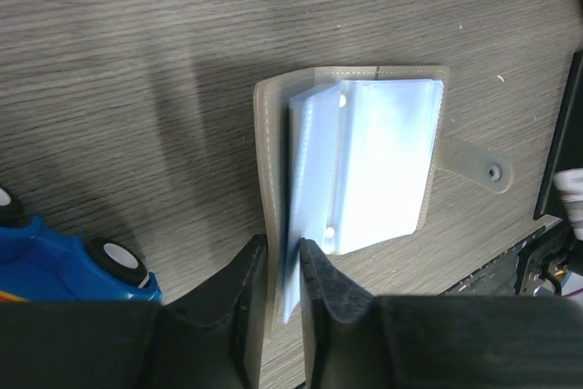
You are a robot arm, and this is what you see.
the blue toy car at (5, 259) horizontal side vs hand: left
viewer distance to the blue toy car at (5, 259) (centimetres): 11
